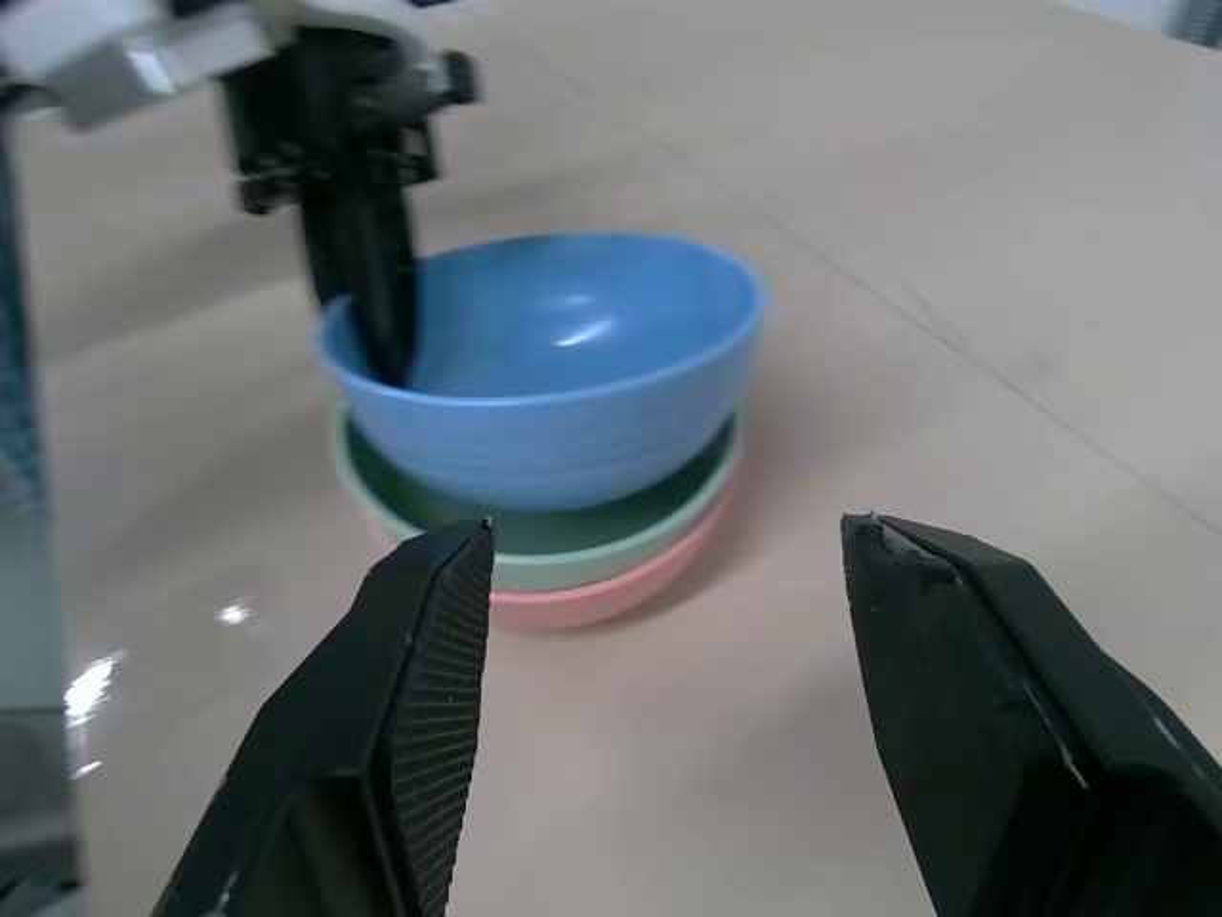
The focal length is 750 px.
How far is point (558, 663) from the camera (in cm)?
25.9
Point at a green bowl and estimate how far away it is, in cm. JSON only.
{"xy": [548, 553], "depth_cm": 22.6}
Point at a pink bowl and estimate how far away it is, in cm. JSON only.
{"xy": [604, 600], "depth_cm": 22.6}
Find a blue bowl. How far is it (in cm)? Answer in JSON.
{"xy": [583, 362], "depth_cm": 28.0}
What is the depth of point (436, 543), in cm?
8.5
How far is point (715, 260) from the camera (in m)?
0.259
